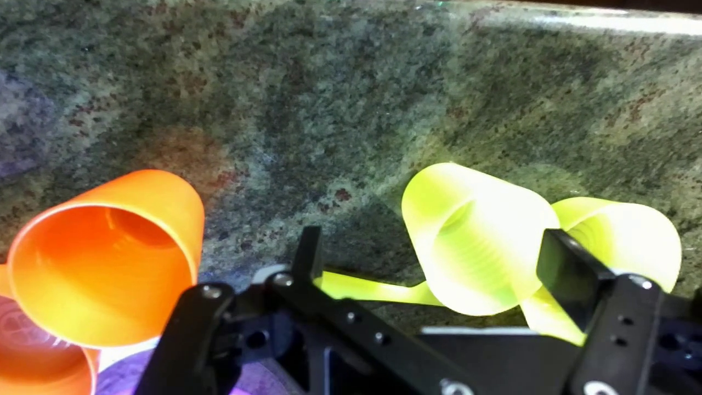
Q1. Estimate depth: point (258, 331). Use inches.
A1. 4.5 in

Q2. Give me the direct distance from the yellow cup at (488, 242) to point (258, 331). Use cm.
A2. 18.8 cm

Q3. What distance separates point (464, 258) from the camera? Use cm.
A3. 26.3 cm

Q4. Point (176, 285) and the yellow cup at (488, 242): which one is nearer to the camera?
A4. point (176, 285)

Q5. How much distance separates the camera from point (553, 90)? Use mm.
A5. 278 mm

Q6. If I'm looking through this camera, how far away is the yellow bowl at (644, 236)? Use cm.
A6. 29.3 cm

